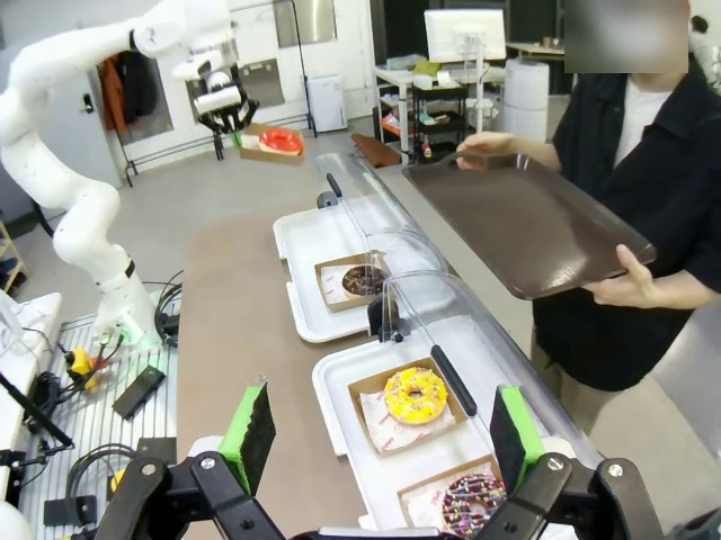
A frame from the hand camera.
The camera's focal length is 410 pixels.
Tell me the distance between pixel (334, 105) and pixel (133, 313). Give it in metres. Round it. Approx. 3.6 meters
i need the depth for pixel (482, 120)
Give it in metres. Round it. Approx. 2.9 meters
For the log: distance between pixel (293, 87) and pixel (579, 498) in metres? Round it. Approx. 4.5 meters
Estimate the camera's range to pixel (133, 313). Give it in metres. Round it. Approx. 0.9 meters
